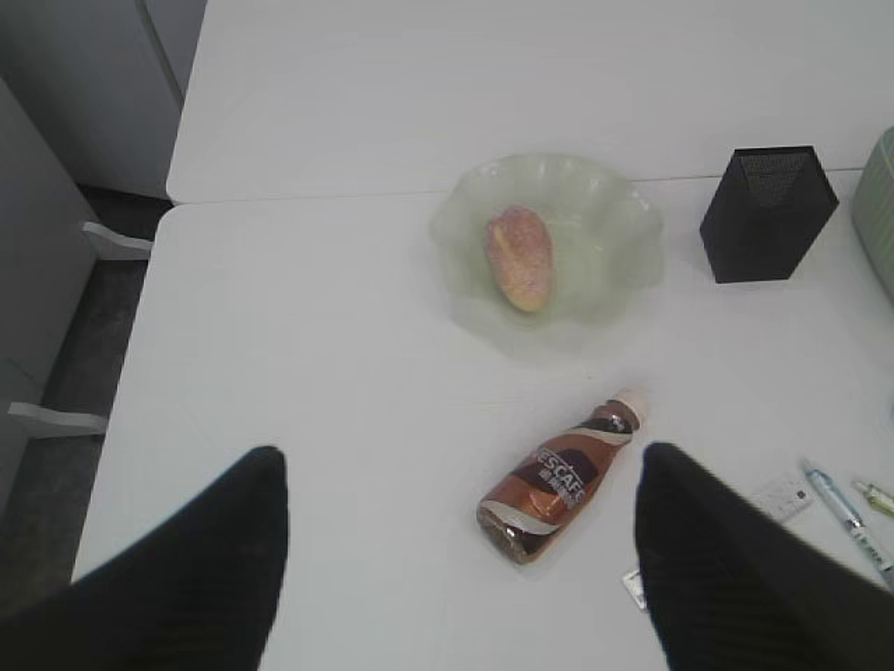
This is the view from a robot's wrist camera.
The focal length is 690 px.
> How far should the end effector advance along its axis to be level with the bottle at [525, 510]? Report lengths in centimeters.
~31.1 cm
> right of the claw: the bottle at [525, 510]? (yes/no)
yes
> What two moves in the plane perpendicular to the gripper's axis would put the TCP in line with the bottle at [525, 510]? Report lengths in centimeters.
right 5.1 cm / down 23.8 cm
